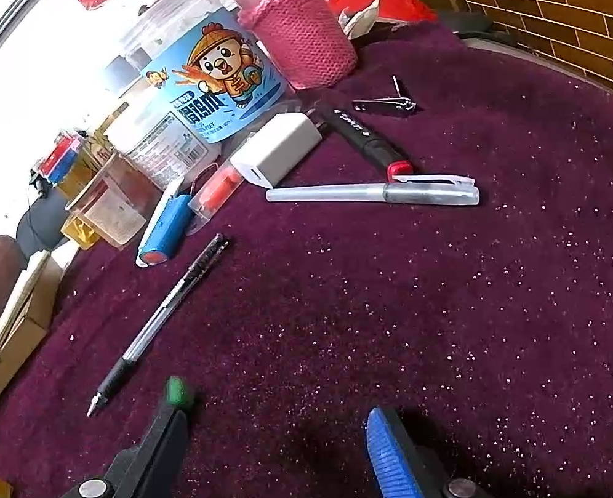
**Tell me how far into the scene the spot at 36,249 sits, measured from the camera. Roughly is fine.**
140 cm

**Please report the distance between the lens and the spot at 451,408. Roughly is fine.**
11 cm

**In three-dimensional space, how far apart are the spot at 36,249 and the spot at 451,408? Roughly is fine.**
181 cm

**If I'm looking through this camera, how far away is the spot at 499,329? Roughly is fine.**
12 cm

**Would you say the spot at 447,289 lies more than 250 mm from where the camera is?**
nope

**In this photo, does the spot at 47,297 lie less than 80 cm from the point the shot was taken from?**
yep

